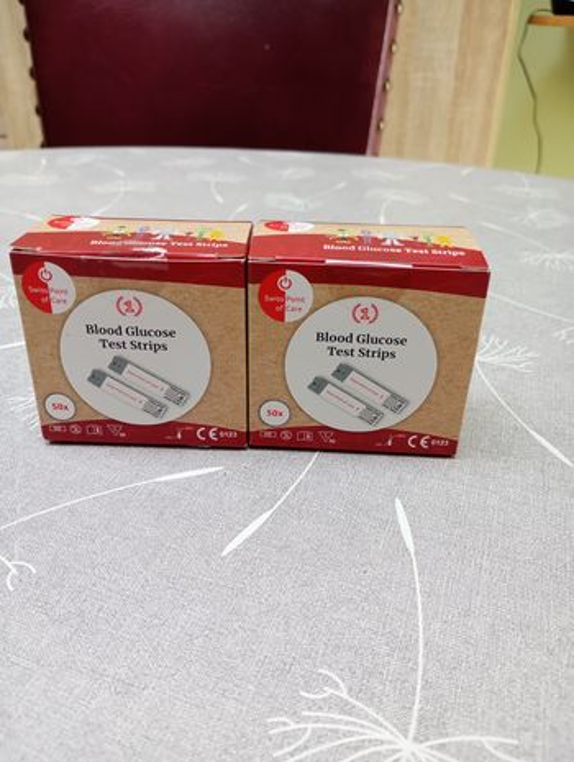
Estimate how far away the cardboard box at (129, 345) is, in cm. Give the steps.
Edges: (22, 330), (246, 330)
Physical span ~ 7.6 cm
Span in the image = 246 - 22 = 224 px
Focal length ~ 620 px
Depth = focal length * physical span / span in the image = 620 * 7.6 / 224 = 21.0 cm
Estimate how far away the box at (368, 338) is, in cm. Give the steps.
Edges: (248, 335), (479, 335)
Physical span ~ 7.7 cm
Span in the image = 479 - 248 = 231 px
Depth = focal length * physical span / span in the image = 620 * 7.7 / 231 = 20.7 cm
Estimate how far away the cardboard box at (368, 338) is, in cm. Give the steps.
Edges: (247, 335), (479, 335)
Physical span ~ 7.7 cm
Span in the image = 479 - 247 = 232 px
Depth = focal length * physical span / span in the image = 620 * 7.7 / 232 = 20.6 cm
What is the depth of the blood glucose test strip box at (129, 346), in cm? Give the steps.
Edges: (22, 331), (247, 331)
Physical span ~ 7.6 cm
Span in the image = 247 - 22 = 225 px
Depth = focal length * physical span / span in the image = 620 * 7.6 / 225 = 20.9 cm
